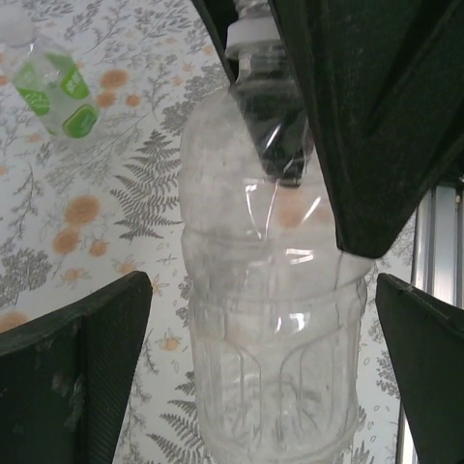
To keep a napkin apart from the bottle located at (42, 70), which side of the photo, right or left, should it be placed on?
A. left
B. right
B
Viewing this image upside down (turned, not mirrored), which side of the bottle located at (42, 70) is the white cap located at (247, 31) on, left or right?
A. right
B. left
B
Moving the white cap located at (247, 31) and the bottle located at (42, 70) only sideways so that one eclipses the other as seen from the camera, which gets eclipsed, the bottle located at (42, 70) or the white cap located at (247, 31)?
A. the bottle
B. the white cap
A
